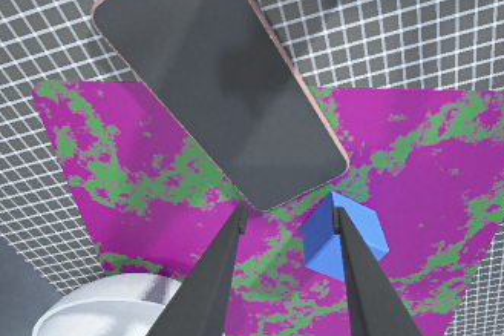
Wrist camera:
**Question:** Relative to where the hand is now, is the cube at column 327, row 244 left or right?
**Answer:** Right

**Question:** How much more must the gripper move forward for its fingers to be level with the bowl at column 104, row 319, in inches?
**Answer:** 1.9 in

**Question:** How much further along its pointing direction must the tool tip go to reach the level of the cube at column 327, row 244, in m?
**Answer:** 0.025 m

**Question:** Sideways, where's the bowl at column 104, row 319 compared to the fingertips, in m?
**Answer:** 0.164 m left

